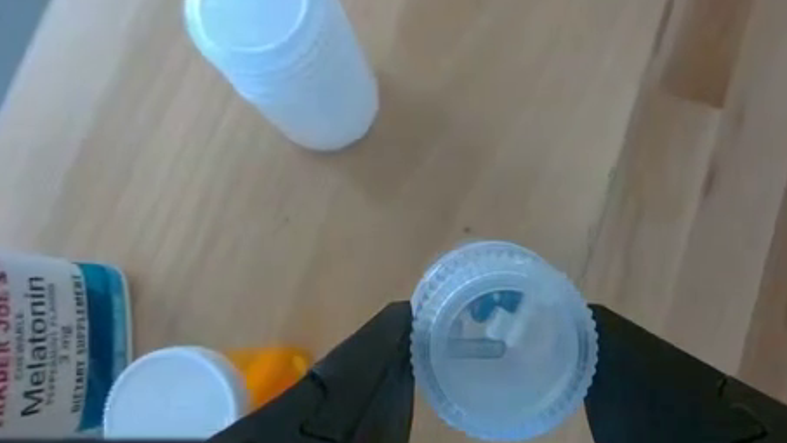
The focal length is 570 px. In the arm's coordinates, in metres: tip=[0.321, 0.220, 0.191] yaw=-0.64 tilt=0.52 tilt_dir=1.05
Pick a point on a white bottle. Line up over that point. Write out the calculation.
White bottle: pixel (13, 322)
Where the gripper would land: (507, 332)
Error right in the picture ≈ -0.110 m
Error up in the picture ≈ 0.003 m
Picture right, in the arm's axes = (cos(yaw), sin(yaw)) = (cos(-0.64), sin(-0.64)) = (0.802, -0.597)
Picture up, in the arm's axes = (-sin(yaw), cos(yaw)) = (0.597, 0.802)
Move = error right × picture right + error up × picture up = -0.110 × (0.802, -0.597) + 0.003 × (0.597, 0.802) = (-0.086, 0.068) m
New position = tip + move = (0.321, 0.220) + (-0.086, 0.068) = (0.235, 0.288) m
Length of the move = √((-0.086)² + 0.068²) = 0.110 m
Already lined up (within 0.02 m)? 0.110 ≥ 0.02, so no
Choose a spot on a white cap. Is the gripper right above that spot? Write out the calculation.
White cap: pixel (179, 395)
Where the gripper would land: (507, 332)
Error right in the picture ≈ -0.062 m
Error up in the picture ≈ -0.012 m
Picture right, in the arm's axes = (cos(yaw), sin(yaw)) = (cos(-0.64), sin(-0.64)) = (0.802, -0.597)
Picture up, in the arm's axes = (-sin(yaw), cos(yaw)) = (0.597, 0.802)
Move = error right × picture right + error up × picture up = -0.062 × (0.802, -0.597) + (-0.012) × (0.597, 0.802) = (-0.057, 0.027) m
New position = tip + move = (0.321, 0.220) + (-0.057, 0.027) = (0.264, 0.247) m
Length of the move = √((-0.057)² + 0.027²) = 0.063 m
Lined up (within 0.02 m)? 0.063 ≥ 0.02, so no
